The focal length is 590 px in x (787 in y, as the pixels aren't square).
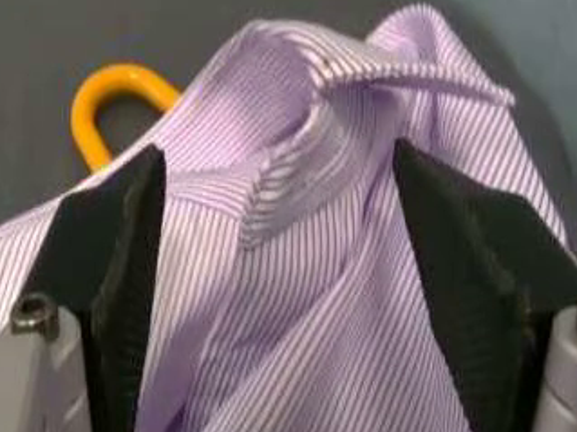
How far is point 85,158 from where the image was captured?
28.9cm

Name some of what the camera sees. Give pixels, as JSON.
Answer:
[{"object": "shirt", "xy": [286, 356]}]

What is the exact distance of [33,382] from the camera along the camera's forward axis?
0.07 m

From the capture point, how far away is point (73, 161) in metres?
0.30

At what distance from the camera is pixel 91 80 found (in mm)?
311
